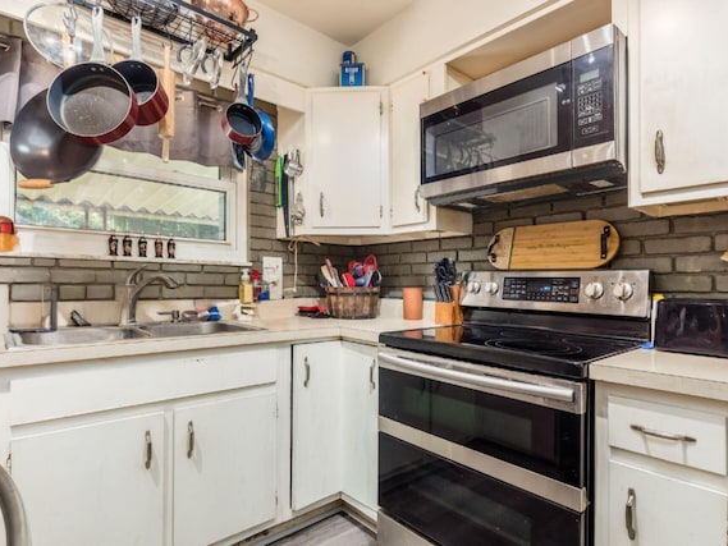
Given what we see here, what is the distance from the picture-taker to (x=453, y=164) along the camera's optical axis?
187 centimetres

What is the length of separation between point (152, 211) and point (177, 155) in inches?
11.8

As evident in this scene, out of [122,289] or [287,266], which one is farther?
[287,266]

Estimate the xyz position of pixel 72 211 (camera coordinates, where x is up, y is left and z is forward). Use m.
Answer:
(0.26, 1.25, 1.83)

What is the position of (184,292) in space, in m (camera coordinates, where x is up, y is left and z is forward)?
(-0.09, 0.88, 2.10)

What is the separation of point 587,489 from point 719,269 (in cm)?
90

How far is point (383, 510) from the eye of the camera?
167 cm

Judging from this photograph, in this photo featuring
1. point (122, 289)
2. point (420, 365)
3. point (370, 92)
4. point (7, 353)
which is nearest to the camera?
point (7, 353)

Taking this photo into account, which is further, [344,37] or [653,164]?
[344,37]

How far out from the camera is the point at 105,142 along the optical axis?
156cm

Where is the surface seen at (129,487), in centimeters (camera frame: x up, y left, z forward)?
(-70, 77, 139)

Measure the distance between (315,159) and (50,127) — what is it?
1.17 m

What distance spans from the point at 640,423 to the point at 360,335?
1.04 metres

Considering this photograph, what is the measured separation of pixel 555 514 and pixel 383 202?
156 centimetres

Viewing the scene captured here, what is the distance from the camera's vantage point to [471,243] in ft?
7.22

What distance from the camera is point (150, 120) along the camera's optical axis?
1.62 metres

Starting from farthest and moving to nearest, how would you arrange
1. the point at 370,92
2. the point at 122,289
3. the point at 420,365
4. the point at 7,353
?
the point at 370,92 > the point at 122,289 > the point at 420,365 > the point at 7,353

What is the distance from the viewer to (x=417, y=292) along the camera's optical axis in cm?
230

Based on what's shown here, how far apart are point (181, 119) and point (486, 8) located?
1.48m

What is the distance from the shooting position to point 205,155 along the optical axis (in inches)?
85.4

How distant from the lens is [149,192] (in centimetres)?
206

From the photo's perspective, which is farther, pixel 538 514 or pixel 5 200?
pixel 5 200

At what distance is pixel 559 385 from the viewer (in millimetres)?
1151
